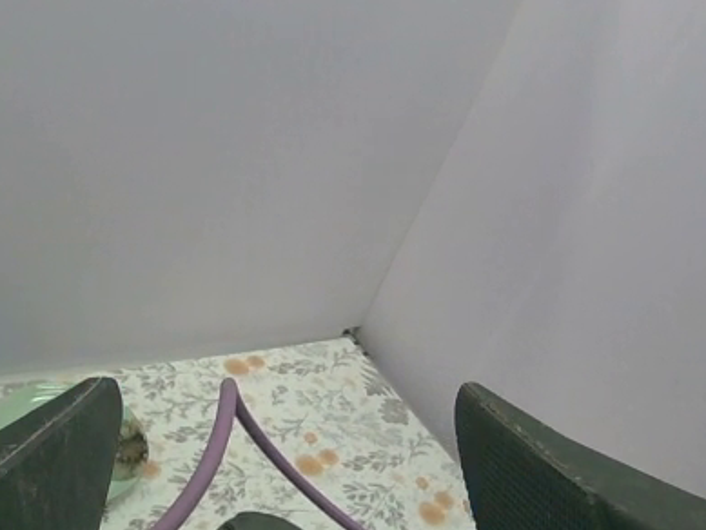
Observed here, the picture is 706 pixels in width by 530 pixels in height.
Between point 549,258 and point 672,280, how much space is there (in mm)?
171

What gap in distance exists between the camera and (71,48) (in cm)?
70.6

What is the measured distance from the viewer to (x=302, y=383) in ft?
3.609

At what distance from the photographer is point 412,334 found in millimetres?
1210

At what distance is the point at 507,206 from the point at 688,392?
35.4 cm

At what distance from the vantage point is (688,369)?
0.878 m

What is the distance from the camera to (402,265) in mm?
1228

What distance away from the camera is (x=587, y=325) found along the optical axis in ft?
3.199

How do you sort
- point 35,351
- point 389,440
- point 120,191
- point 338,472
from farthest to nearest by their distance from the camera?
point 389,440 → point 338,472 → point 35,351 → point 120,191

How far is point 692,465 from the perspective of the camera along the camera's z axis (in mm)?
874

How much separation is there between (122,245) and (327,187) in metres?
0.309

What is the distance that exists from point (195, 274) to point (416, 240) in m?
0.395

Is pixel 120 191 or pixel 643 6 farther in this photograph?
pixel 643 6

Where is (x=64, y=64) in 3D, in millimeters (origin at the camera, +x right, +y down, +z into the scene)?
(-294, -204, 712)

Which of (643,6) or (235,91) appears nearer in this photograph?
(235,91)

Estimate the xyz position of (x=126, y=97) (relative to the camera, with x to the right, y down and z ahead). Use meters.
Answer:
(-0.249, -0.184, 0.771)

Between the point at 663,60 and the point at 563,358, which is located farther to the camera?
the point at 563,358

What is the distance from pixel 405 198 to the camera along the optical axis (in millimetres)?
1152

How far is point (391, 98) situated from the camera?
100.1 cm

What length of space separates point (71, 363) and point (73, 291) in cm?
12.3

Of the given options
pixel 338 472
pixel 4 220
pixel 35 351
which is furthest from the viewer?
pixel 338 472

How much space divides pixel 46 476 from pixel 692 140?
90.5 cm

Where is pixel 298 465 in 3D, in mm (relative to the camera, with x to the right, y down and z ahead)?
(-74, 272, 950)
